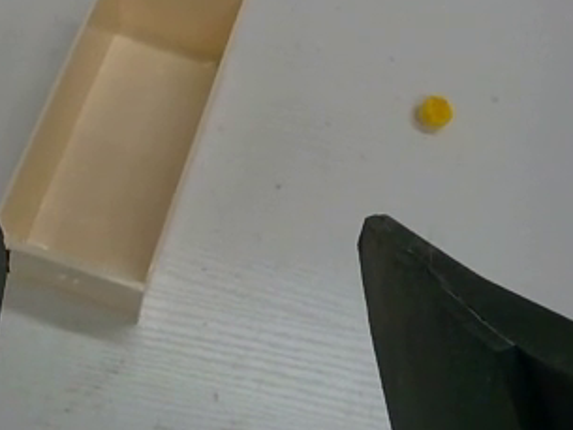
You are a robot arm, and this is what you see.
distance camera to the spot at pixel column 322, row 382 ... 39.5 cm.
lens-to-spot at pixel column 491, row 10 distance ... 49.8 cm.
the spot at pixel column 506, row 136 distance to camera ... 46.9 cm.
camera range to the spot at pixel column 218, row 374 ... 38.4 cm.
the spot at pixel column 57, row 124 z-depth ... 36.3 cm.
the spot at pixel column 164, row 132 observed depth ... 41.4 cm.
